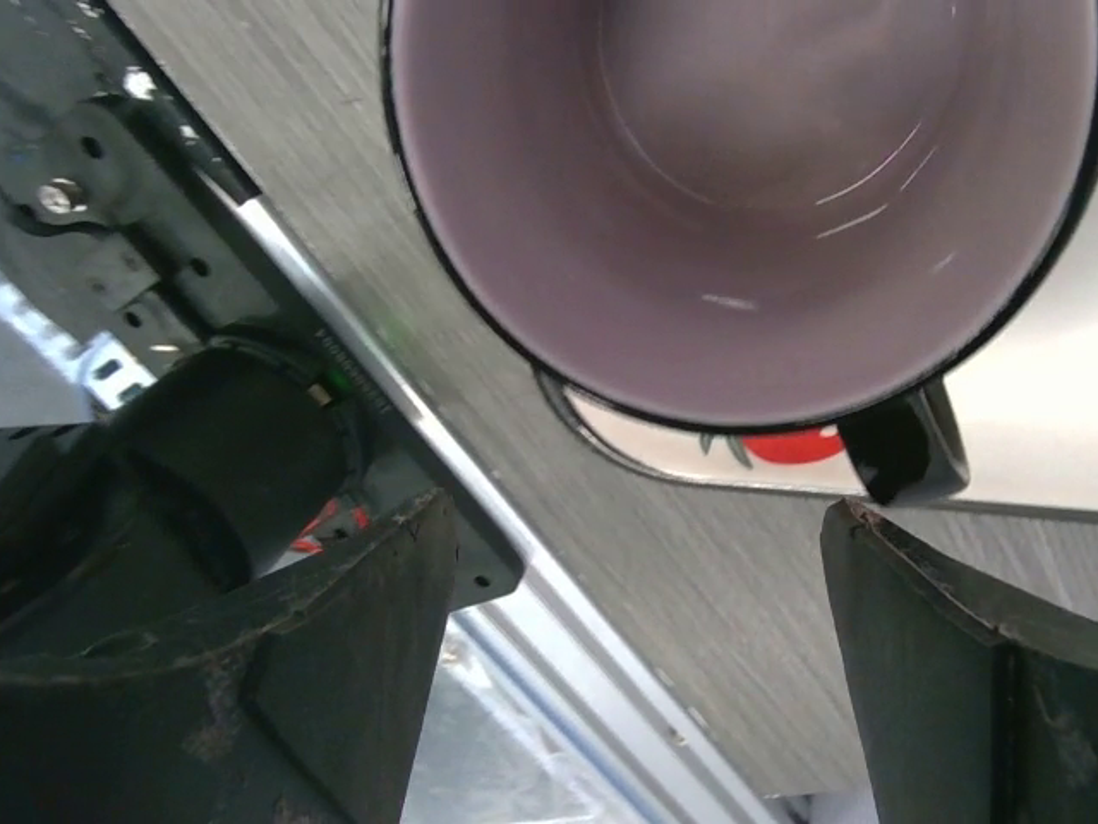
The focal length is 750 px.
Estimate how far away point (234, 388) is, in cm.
21.1
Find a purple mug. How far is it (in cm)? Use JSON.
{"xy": [754, 189], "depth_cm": 17.7}
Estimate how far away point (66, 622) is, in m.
0.137
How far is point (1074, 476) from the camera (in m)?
0.204
